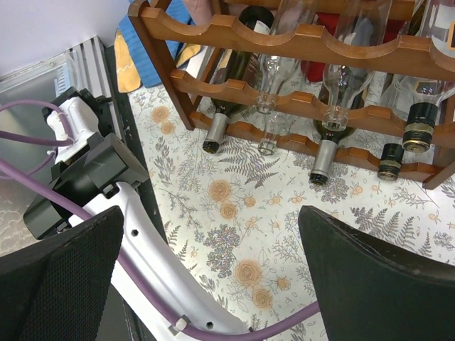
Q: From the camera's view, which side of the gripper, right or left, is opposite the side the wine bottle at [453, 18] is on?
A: left
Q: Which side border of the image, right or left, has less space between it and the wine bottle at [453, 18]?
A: right
